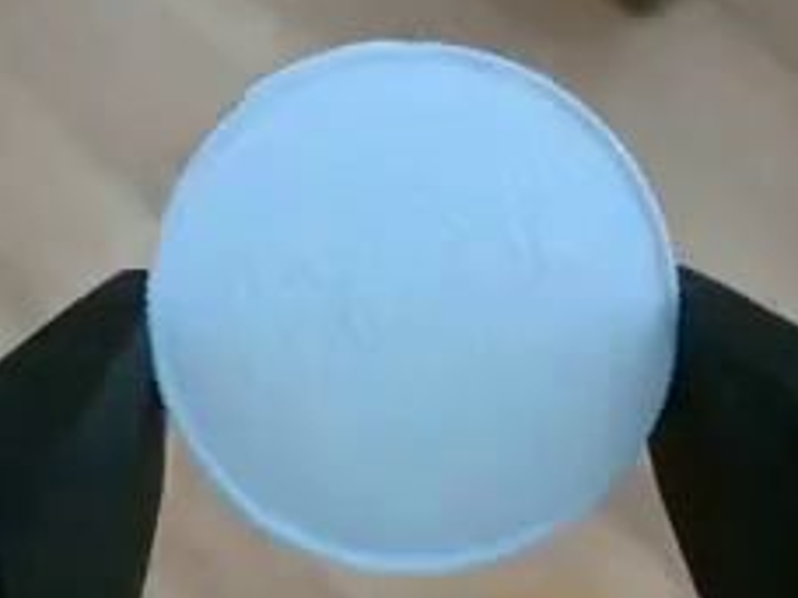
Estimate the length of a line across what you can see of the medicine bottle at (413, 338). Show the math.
True size ≈ 4.2 cm
Edges: (413, 43), (413, 568)
Size in the image = 568 - 43 = 525 px
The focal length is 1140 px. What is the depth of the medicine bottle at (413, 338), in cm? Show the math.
Distance = focal length × true size / size in the image = 1140 × 4.2 / 525 = 9.1 cm
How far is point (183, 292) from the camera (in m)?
0.093
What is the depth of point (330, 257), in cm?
9.2
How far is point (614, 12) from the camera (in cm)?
25.6
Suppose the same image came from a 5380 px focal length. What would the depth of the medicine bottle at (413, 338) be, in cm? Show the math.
Distance = focal length × true size / size in the image = 5380 × 4.2 / 525 = 43.0 cm
